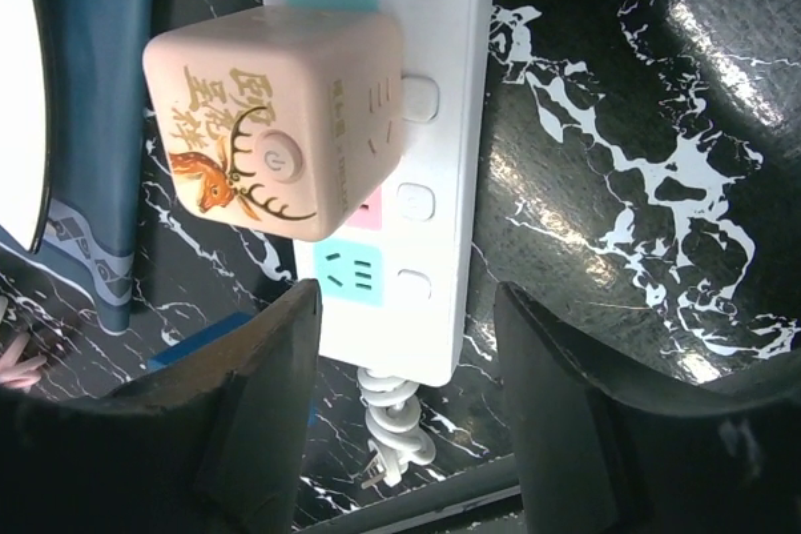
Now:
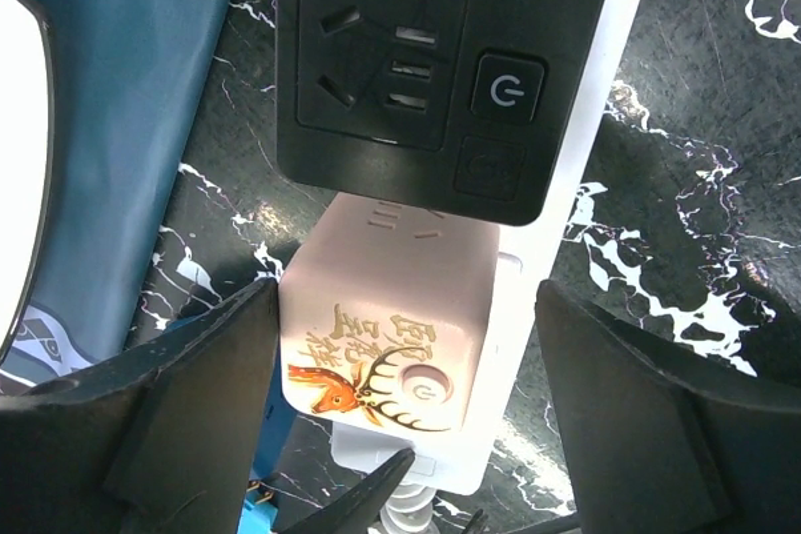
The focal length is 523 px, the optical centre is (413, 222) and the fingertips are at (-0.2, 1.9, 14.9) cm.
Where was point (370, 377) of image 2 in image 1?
[233, 155]
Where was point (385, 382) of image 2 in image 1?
[247, 160]
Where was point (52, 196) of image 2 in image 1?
[56, 84]
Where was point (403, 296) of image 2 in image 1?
[240, 49]
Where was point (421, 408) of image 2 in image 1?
[283, 188]
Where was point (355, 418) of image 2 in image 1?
[236, 214]
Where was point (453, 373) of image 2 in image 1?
[297, 135]
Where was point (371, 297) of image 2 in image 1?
[213, 52]
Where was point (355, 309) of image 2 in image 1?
[201, 69]
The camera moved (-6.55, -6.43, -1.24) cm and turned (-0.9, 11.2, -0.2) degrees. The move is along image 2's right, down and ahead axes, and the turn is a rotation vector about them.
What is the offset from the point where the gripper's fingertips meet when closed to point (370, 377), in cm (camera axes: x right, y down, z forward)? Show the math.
Same point in image 1: (233, 155)
Lens distortion: small
Corrected for the turn = (233, 155) rotated by (0.9, -11.2, 0.2) degrees = (108, 139)
Parallax in x = 108 - 370 = -262 px
Pixels from centre = 108 - 413 = -305 px
Depth = (focal length · move right - pixels from centre · move ahead) / parallax = (523 · (-6.55) - (-305) · (-1.24)) / (-262) = (-3425.65 - 378.2) / (-262) = -3803.85 / (-262) = 14.5 cm
Right of the camera = (x - centre x) · depth / focal length = (370 - 413) · 14.5 / 523 = -1.2 cm
Down from the camera = (y - centre y) · depth / focal length = (377 - 222) · 14.5 / 523 = 4.3 cm
From the fingertips = (right, down, depth) - fingertips = (-1.2, 4.3, 14.5) - (-0.2, 1.9, 14.9) = (-1.0, 2.4, -0.4) cm
If I closed now, would that point be between the fingertips? maybe
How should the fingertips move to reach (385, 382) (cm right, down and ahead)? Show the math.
Same point in image 1: (247, 160)
Lens distortion: small
Corrected for the turn = (247, 160) rotated by (0.9, -11.2, 0.2) degrees = (125, 145)
Parallax in x = 125 - 385 = -260 px
Pixels from centre = 125 - 413 = -288 px
Depth = (focal length · move right - pixels from centre · move ahead) / parallax = (523 · (-6.55) - (-288) · (-1.24)) / (-260) = (-3425.65 - 357.12) / (-260) = -3782.77 / (-260) = 14.5 cm
Right of the camera = (x - centre x) · depth / focal length = (385 - 413) · 14.5 / 523 = -0.8 cm
Down from the camera = (y - centre y) · depth / focal length = (382 - 222) · 14.5 / 523 = 4.4 cm
From the fingertips = (right, down, depth) - fingertips = (-0.8, 4.4, 14.5) - (-0.2, 1.9, 14.9) = (-0.6, 2.5, -0.4) cm
If I closed now, would that point be between the fingertips? maybe
